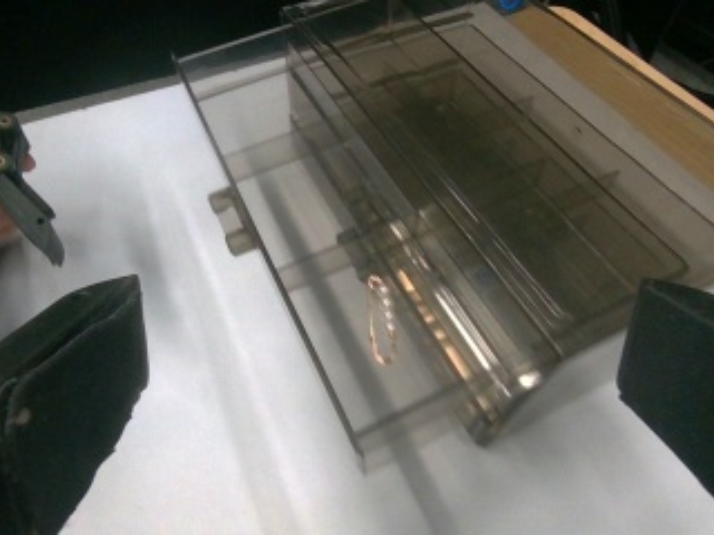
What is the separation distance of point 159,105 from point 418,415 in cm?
33.6

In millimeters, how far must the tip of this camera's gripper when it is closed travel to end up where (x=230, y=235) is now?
103

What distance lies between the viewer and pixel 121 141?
35.2 centimetres

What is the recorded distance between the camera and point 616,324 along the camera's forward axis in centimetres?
15.9

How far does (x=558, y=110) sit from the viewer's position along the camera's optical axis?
288 millimetres

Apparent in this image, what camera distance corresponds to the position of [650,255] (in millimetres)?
207

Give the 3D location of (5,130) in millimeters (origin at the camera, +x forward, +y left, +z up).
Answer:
(205, 156, 61)

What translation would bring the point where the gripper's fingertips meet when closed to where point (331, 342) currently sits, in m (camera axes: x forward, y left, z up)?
(0.153, 0.017, -0.034)

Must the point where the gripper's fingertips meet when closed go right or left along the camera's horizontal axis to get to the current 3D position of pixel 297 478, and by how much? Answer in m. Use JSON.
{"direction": "left", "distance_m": 0.031}

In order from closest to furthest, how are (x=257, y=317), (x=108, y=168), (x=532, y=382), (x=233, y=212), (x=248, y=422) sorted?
(x=532, y=382), (x=233, y=212), (x=248, y=422), (x=257, y=317), (x=108, y=168)

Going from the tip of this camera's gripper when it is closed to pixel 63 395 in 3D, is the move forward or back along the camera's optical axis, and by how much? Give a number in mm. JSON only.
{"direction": "back", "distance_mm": 51}

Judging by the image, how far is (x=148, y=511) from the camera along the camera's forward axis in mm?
215

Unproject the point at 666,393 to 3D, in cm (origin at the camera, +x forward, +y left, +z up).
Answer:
(8.2, -5.1, -2.1)

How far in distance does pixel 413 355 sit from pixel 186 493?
13.1 cm

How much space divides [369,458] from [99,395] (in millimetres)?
95

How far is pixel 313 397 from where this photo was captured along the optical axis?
0.248 m

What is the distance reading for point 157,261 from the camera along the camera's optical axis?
29.3 centimetres

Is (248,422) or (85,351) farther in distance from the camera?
(248,422)

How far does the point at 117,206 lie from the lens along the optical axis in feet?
1.040

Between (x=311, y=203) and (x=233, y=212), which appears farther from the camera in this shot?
(x=311, y=203)

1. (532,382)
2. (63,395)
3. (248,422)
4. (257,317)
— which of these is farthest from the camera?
(257,317)

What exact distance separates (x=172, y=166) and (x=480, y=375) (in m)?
0.272

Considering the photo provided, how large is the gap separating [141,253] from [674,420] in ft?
0.941

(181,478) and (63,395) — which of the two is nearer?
(63,395)

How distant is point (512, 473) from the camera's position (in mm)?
230

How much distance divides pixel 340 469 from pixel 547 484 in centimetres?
9.6

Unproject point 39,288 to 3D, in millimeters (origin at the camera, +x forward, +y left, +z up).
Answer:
(280, 191, -13)
